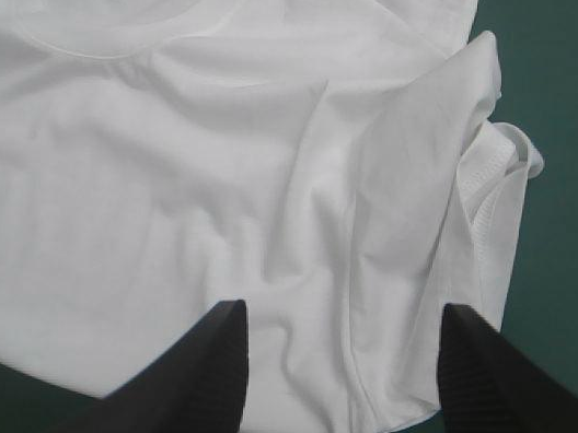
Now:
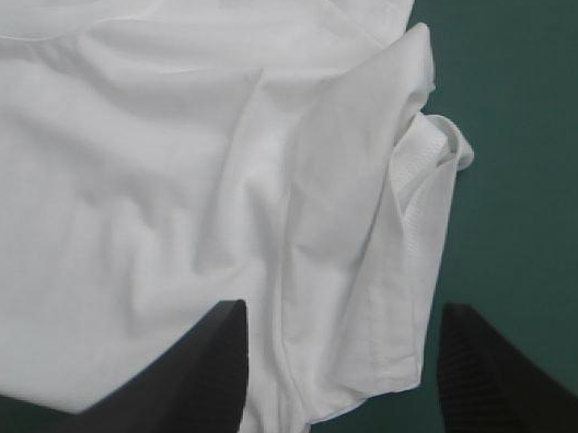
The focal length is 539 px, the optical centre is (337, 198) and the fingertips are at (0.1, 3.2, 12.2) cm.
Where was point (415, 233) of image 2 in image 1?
[484, 243]
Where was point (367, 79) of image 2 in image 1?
[432, 89]
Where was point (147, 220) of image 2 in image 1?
[218, 229]
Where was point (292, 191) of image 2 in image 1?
[358, 201]
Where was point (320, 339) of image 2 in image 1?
[389, 349]
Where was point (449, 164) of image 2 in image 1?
[518, 173]
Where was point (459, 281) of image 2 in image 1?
[530, 291]
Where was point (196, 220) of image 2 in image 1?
[265, 229]
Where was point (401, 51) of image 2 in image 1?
[467, 61]
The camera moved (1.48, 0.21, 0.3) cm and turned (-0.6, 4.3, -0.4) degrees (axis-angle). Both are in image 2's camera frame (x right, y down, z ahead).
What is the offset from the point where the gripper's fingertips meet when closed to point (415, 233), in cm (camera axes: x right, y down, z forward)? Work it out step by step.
Match in image 1: (484, 243)
Lens distortion: small
Without the rotation = (484, 243) rotated by (0.6, -4.3, 0.4) degrees = (441, 237)
Disparity in x = 441 - 415 = 26 px
Pixels from centre = 441 - 337 = 104 px
Depth = (focal length * move right - pixels from centre * move ahead) / disparity = (539 * 1.48 - 104 * 0.3) / 26 = (797.72 - 31.2) / 26 = 766.52 / 26 = 29.5 cm
Right of the camera = (x - centre x) * depth / focal length = (415 - 337) * 29.5 / 539 = 4.3 cm
Down from the camera = (y - centre y) * depth / focal length = (233 - 198) * 29.5 / 539 = 1.9 cm
Offset = (right, down, depth) - fingertips = (4.3, 1.9, 29.5) - (0.1, 3.2, 12.2) = (4.2, -1.3, 17.3) cm
Between the fingers? no
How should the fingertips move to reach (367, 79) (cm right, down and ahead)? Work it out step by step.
Match in image 1: (432, 89)
Lens distortion: small
Without the rotation = (432, 89) rotated by (0.6, -4.3, 0.4) degrees = (392, 85)
Disparity in x = 392 - 367 = 25 px
Pixels from centre = 392 - 337 = 55 px
Depth = (focal length * move right - pixels from centre * move ahead) / disparity = (539 * 1.48 - 55 * 0.3) / 25 = (797.72 - 16.5) / 25 = 781.22 / 25 = 31.2 cm
Right of the camera = (x - centre x) * depth / focal length = (367 - 337) * 31.2 / 539 = 1.7 cm
Down from the camera = (y - centre y) * depth / focal length = (79 - 198) * 31.2 / 539 = -6.9 cm
Offset = (right, down, depth) - fingertips = (1.7, -6.9, 31.2) - (0.1, 3.2, 12.2) = (1.6, -10.1, 19.0) cm
Between the fingers? no
